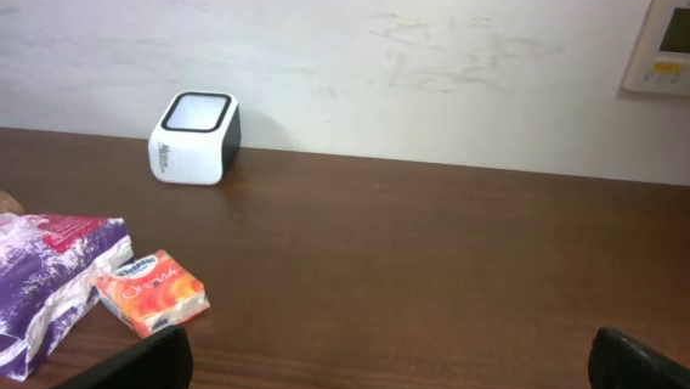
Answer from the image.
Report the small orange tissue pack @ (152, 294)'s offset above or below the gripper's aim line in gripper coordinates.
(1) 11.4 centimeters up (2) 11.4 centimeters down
2
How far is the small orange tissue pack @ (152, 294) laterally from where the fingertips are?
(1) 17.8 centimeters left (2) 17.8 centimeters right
1
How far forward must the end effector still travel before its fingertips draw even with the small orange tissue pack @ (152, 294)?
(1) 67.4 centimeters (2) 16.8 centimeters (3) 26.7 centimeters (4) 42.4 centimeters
2
